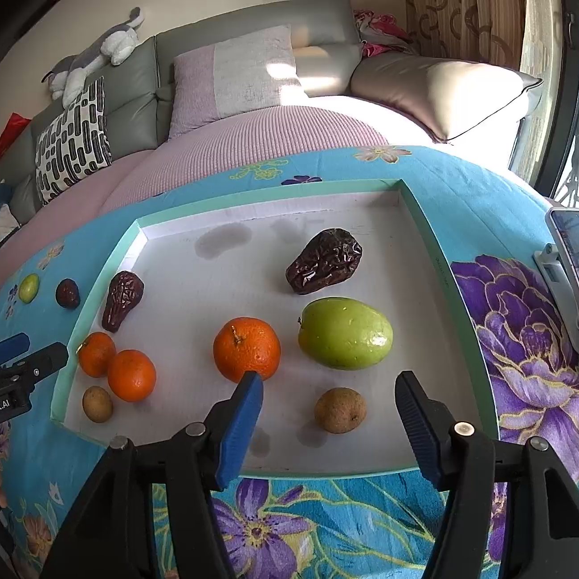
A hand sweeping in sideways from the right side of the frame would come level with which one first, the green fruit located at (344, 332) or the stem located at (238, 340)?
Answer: the green fruit
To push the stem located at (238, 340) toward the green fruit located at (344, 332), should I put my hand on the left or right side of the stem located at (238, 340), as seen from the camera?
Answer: left
